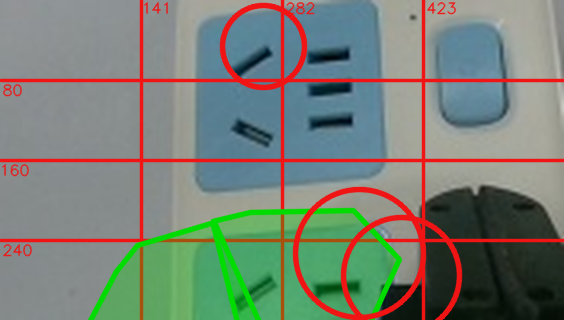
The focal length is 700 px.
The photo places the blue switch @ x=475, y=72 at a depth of 11.7 cm.
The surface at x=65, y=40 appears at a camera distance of 18.3 cm.
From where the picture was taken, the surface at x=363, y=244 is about 11.5 cm away.
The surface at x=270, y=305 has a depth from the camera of 11.7 cm.
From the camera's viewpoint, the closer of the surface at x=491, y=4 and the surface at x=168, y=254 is the surface at x=491, y=4.
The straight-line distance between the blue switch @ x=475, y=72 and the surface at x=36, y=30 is 11.6 cm.
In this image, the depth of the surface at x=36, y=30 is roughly 18.6 cm.
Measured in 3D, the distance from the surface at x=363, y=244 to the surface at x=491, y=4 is 4.8 cm.
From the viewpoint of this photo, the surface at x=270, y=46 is 13.1 cm away.
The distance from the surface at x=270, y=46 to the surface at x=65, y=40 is 7.2 cm.
